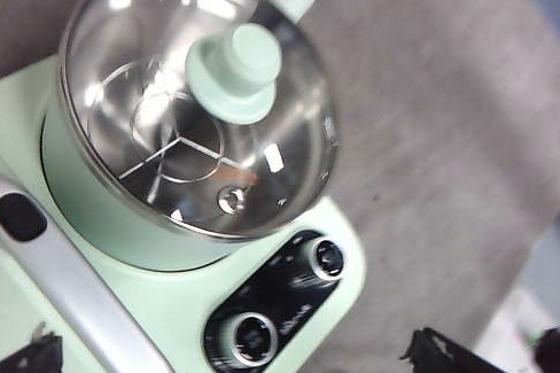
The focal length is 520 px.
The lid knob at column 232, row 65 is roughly 0.044 m across.
